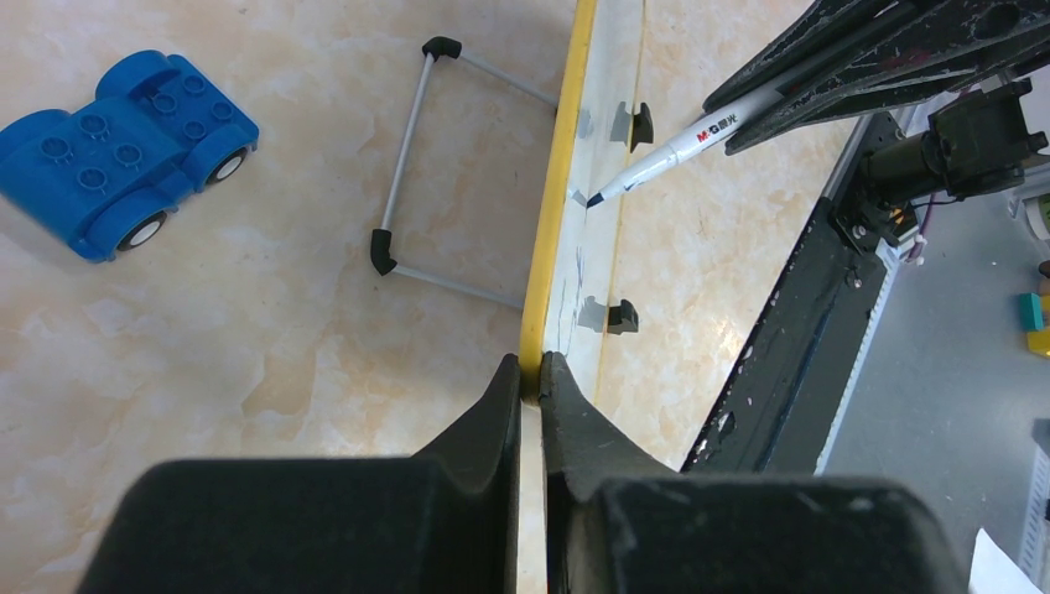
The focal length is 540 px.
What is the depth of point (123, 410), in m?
0.234
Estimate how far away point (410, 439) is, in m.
0.294
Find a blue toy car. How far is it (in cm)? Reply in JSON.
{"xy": [103, 166], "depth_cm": 21.4}
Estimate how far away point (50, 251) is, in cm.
23.0
